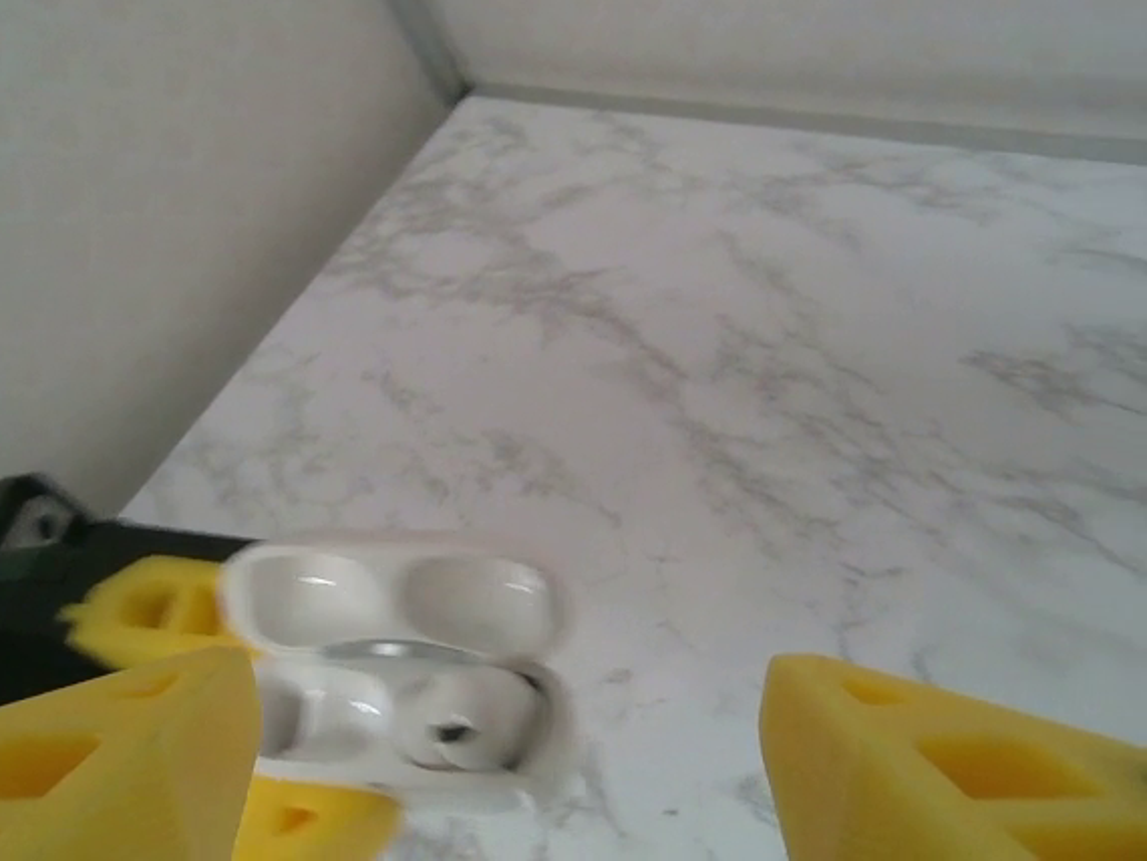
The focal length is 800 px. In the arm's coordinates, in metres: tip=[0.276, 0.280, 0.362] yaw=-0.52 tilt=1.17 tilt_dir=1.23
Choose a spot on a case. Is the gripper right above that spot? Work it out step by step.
Case: pixel (403, 711)
Going straight down, the gripper lands: below the image
Offset right in the image ~ -0.031 m
Offset up in the image ~ 0.009 m
Image right, in the arm's axes = (cos(yaw), sin(yaw)) = (cos(-0.52), sin(-0.52)) = (0.868, -0.497)
Image up, in the arm's axes = (-sin(yaw), cos(yaw)) = (0.497, 0.868)
Move = offset right * image right + offset up * image up = -0.031 * (0.868, -0.497) + 0.009 * (0.497, 0.868) = (-0.022, 0.023) m
Target = tip + move = (0.276, 0.280) + (-0.022, 0.023) = (0.254, 0.303) m
Distance to move = sqrt((-0.022)**2 + 0.023**2) = 0.032 m
Lined up (within 0.02 m)? 0.032 >= 0.02, so no
